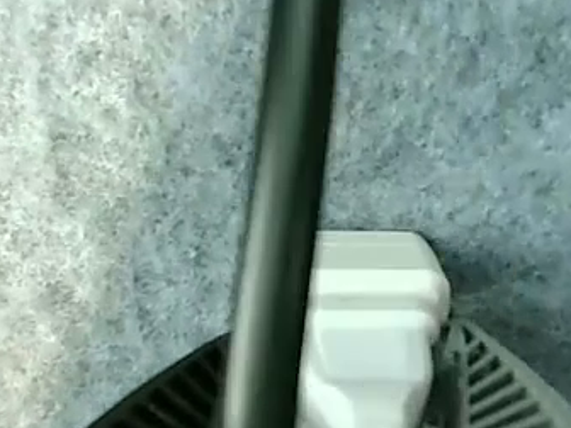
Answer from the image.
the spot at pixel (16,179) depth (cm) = 12
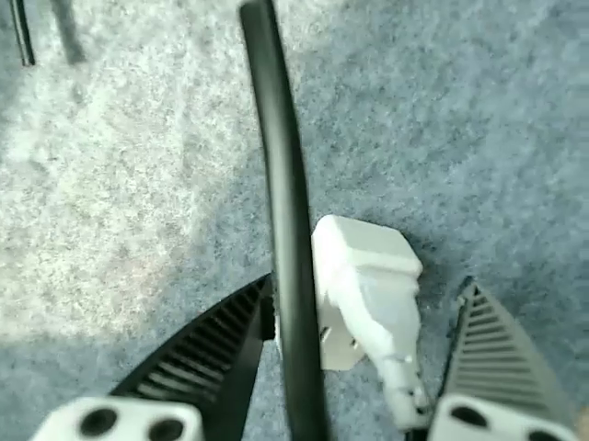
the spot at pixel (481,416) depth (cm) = 7
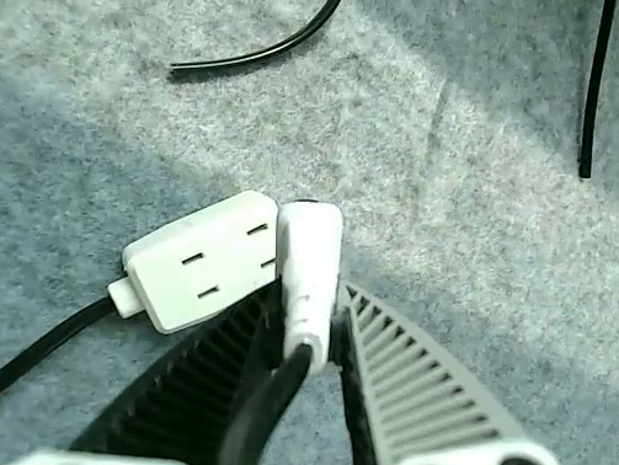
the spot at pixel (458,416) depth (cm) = 9
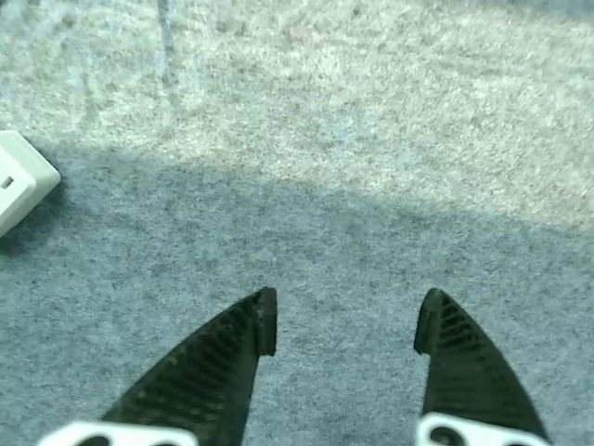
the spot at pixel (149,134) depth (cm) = 19
